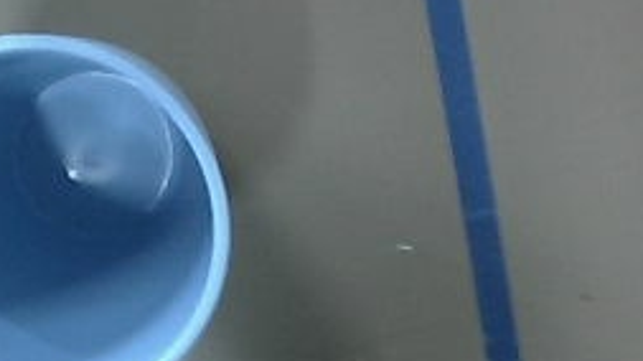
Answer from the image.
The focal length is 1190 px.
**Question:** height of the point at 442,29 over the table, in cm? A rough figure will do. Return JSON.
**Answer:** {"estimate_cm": 0}

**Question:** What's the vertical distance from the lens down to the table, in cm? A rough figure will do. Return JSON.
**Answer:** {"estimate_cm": 34}

